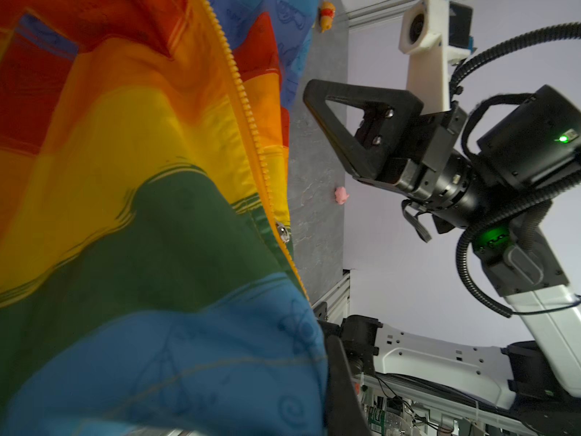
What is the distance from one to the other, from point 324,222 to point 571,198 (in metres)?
0.585

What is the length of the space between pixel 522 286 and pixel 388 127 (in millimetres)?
207

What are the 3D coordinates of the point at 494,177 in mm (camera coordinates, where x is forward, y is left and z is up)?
(184, -168, 31)

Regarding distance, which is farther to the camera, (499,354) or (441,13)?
(499,354)

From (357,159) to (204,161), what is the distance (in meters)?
0.104

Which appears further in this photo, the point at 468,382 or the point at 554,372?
the point at 468,382

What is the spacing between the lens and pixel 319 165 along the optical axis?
539mm

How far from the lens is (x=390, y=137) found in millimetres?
165

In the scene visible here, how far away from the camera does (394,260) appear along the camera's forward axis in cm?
70.5

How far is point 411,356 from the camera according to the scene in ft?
1.196

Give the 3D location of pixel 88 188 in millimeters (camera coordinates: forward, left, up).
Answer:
(109, 82, 11)

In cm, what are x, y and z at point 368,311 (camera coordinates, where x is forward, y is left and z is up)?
(76.6, -25.2, -27.9)

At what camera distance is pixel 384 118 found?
0.545 feet

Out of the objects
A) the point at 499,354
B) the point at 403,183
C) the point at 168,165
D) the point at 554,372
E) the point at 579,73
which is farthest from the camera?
the point at 579,73

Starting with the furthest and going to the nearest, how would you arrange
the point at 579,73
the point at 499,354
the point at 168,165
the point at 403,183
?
1. the point at 579,73
2. the point at 499,354
3. the point at 403,183
4. the point at 168,165

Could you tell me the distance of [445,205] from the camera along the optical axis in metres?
0.201

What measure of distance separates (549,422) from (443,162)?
36.5 cm

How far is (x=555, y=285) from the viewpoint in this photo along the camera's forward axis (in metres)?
0.206

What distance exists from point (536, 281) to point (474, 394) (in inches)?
8.63

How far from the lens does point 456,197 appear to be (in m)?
0.195

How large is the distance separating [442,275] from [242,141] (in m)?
0.720

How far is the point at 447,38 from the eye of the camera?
15.8 centimetres
